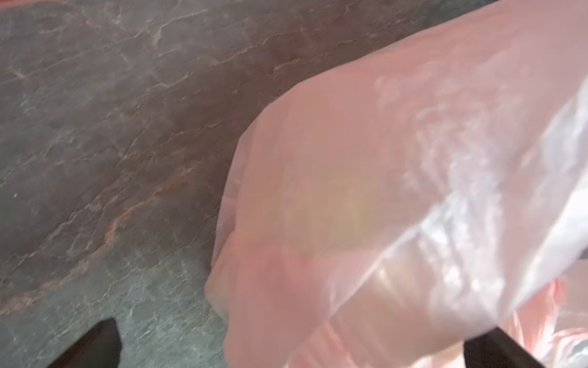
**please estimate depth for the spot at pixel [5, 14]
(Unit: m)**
about 0.36 m

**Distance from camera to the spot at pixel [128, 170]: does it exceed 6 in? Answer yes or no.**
yes

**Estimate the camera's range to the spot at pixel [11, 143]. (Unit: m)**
about 0.32 m

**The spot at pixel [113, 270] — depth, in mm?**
about 298 mm

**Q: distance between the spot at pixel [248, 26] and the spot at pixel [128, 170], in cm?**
about 20 cm

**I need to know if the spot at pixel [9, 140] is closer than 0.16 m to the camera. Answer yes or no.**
no

